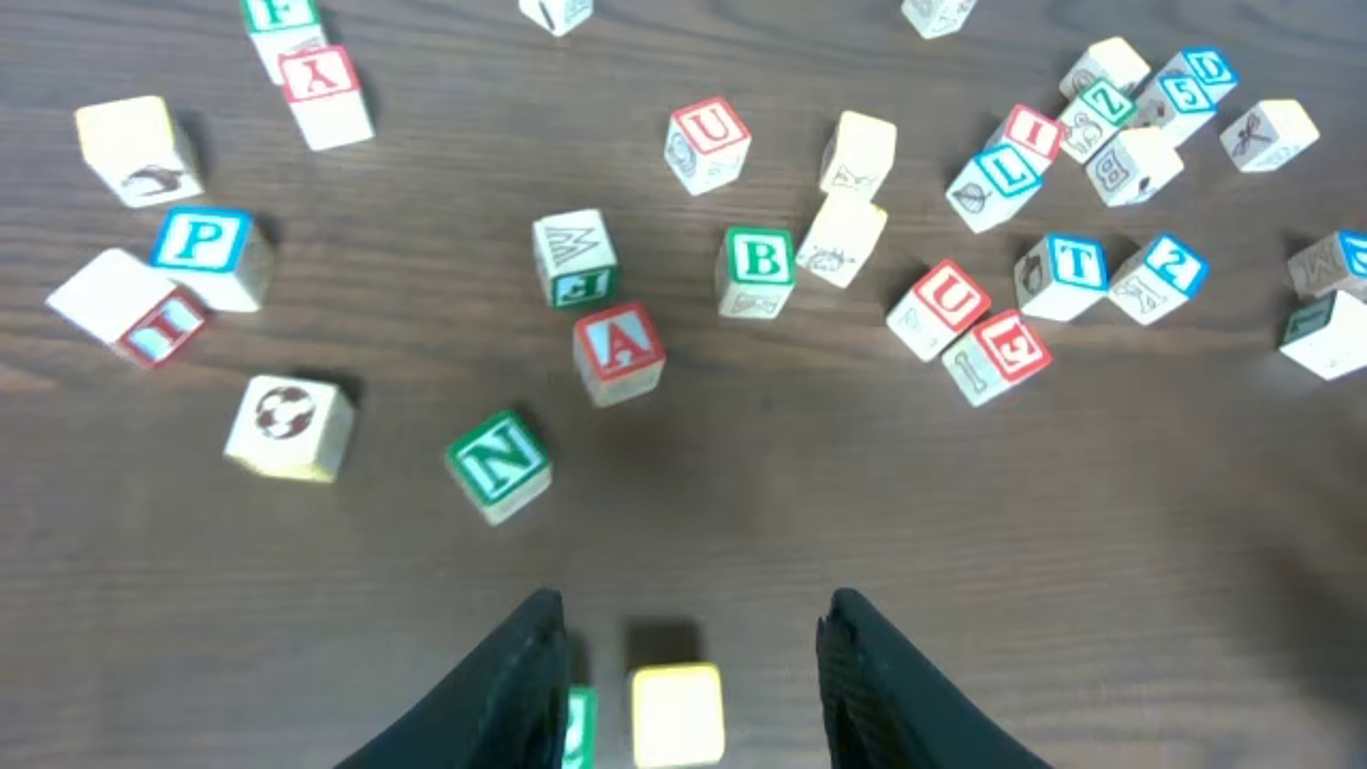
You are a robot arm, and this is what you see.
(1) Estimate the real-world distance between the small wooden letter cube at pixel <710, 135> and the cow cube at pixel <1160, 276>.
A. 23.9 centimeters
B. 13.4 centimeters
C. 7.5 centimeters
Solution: A
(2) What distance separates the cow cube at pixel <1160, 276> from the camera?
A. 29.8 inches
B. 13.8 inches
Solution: B
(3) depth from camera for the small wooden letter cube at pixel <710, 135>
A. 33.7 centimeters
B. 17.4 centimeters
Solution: A
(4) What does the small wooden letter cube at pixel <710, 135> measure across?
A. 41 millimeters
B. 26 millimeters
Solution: A
